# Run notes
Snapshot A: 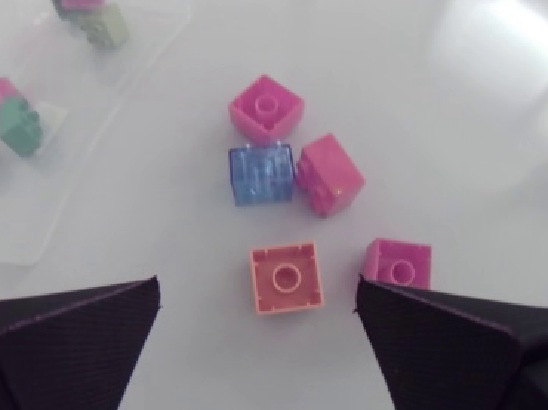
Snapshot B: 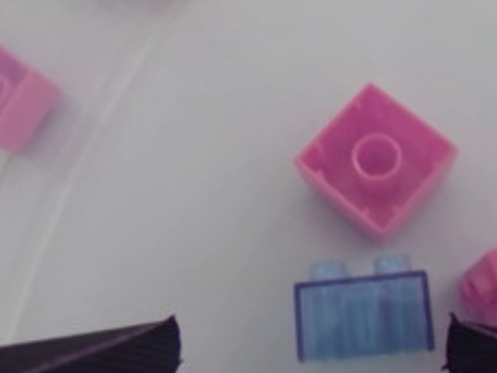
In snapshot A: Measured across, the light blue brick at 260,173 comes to 1.2in.
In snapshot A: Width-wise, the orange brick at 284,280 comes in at 1.2in.
